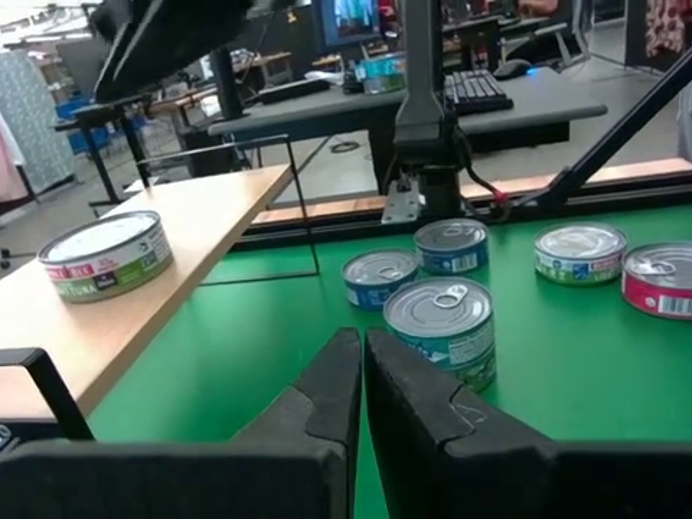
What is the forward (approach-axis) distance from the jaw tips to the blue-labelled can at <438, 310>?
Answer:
237 millimeters
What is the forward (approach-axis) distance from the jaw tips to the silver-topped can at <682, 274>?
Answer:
271 millimeters
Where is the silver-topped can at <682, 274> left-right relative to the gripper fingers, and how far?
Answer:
right: 297 millimeters
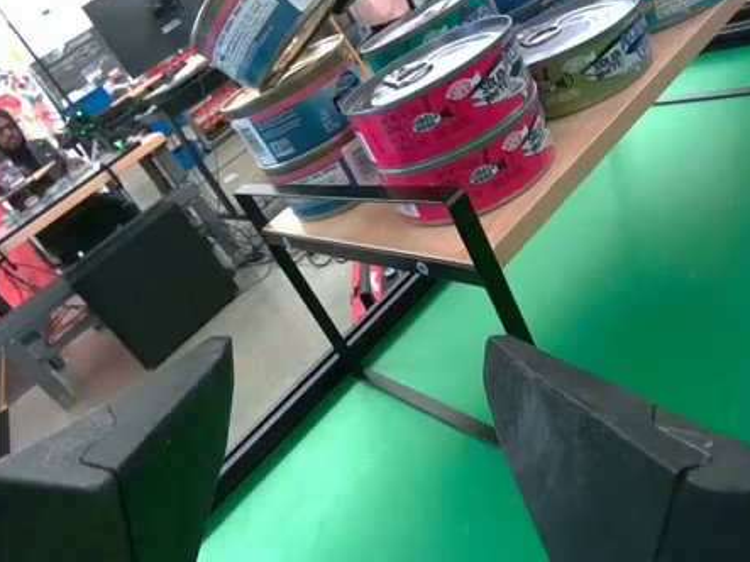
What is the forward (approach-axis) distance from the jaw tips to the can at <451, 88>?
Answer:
135 millimeters
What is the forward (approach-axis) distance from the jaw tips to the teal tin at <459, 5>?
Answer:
255 millimeters
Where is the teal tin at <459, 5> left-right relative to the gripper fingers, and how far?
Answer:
right: 75 millimeters
